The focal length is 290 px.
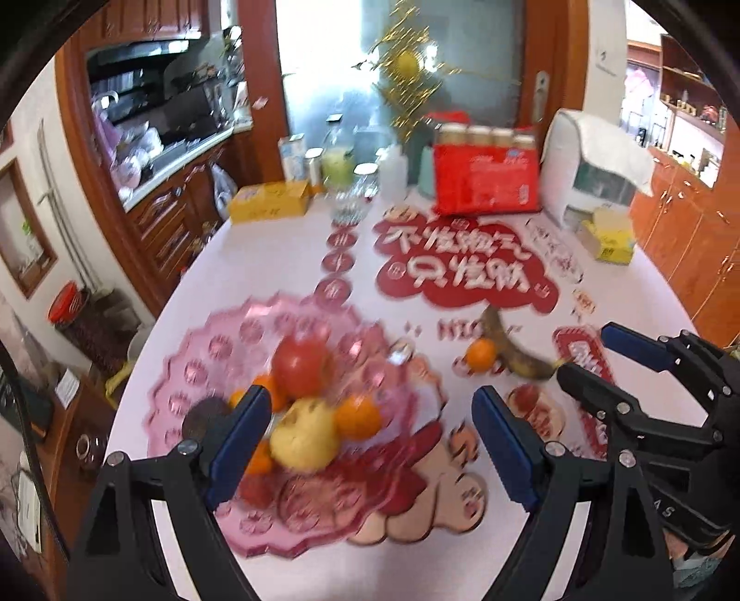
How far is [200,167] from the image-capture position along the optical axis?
137.2 centimetres

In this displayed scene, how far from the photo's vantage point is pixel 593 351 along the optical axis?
33.2 centimetres

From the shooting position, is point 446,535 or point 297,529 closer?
point 297,529

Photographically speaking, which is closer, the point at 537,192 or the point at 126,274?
the point at 537,192

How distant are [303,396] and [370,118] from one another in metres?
0.668

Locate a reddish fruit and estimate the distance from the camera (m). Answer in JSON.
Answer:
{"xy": [302, 367], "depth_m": 0.255}

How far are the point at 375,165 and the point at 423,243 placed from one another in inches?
10.89

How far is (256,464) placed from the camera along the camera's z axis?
22.3 centimetres

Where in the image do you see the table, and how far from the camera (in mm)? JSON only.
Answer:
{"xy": [259, 278], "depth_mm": 455}

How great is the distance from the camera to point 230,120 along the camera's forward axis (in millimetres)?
1707

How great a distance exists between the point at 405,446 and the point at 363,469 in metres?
0.048

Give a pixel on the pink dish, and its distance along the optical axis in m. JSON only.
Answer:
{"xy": [199, 370], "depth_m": 0.285}

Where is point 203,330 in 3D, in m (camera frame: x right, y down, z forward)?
(-0.195, 0.020, 0.297)

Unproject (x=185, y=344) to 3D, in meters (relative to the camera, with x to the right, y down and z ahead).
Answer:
(-0.213, 0.036, 0.282)

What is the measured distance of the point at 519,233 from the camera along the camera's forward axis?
0.539 metres

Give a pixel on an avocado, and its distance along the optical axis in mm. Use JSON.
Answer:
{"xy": [204, 416], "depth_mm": 226}

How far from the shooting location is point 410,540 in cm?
20.3

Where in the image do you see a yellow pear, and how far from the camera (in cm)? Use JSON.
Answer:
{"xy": [305, 437], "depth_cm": 21.8}

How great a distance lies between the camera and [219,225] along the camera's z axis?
1.606 m

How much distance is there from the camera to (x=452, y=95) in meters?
0.526

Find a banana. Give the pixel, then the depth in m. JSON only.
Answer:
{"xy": [514, 352], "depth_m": 0.308}

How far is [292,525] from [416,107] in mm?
798
